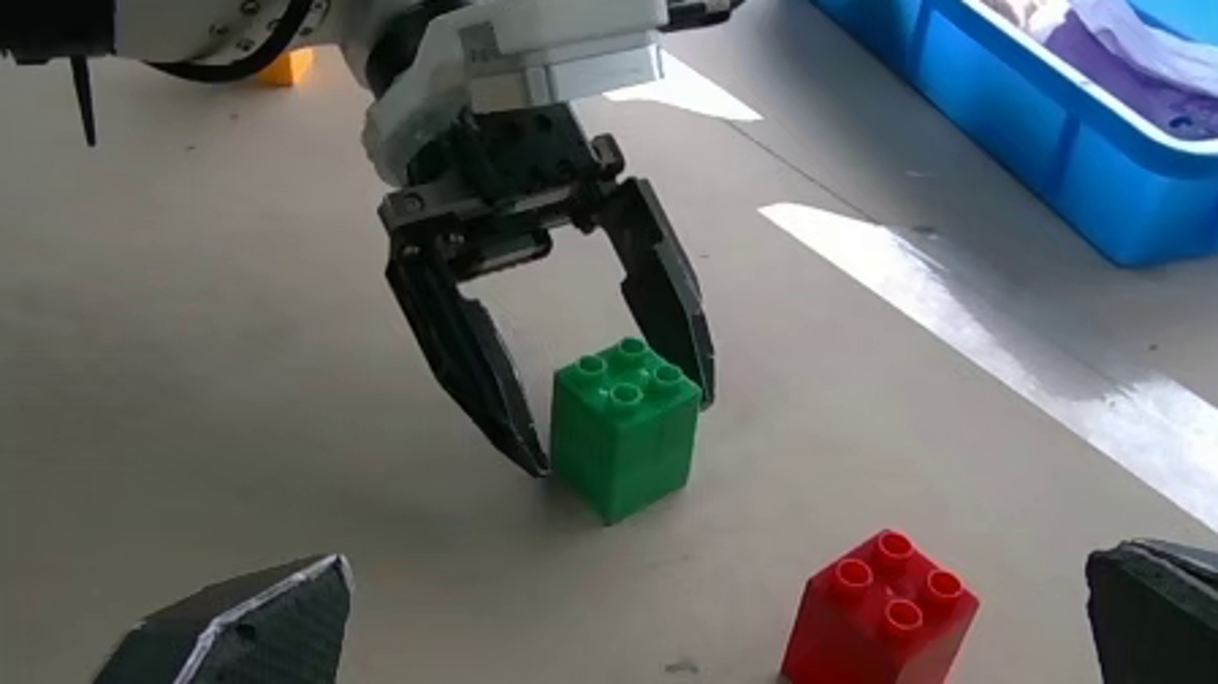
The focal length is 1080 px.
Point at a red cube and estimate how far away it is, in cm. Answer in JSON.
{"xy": [882, 617], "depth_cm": 23.7}
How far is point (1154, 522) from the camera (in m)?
0.32
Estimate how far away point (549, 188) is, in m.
0.29
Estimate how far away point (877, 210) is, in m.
0.44
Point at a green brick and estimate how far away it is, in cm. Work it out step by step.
Pixel: (625, 413)
Opposite edges: (590, 357), (660, 497)
Size in pixels = sqrt((660 - 590)**2 + (497 - 357)**2) = 157 px
Physical size ~ 4.4 cm
Depth = focal length * physical size / size in pixels = 1080 * 4.4 / 157 = 30.3 cm
